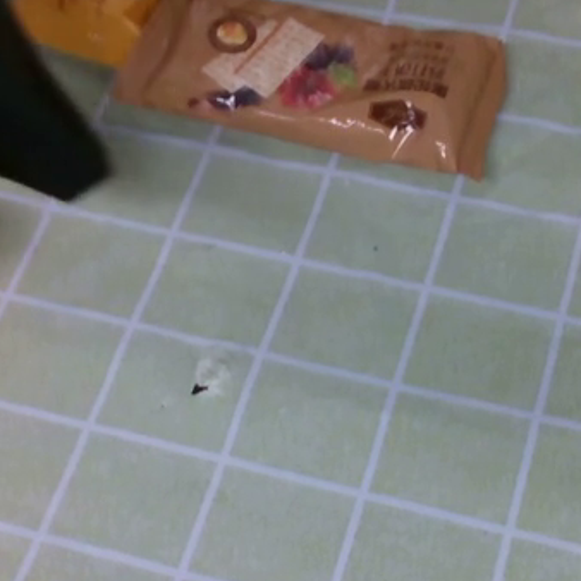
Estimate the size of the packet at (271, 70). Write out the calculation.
Real size: about 14.2 cm
Edges: (136, 46), (499, 111)
Size in the image = sqrt((499 - 136)^2 + (111 - 46)^2) = 369 px
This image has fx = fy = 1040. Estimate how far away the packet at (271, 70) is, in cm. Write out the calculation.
Depth = focal length * real size / size in the image = 1040 * 14.2 / 369 = 40.0 cm
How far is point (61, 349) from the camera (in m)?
0.36
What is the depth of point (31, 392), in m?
0.36
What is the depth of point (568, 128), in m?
0.39
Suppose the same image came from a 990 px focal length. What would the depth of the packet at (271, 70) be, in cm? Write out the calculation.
Depth = focal length * real size / size in the image = 990 * 14.2 / 369 = 38.1 cm
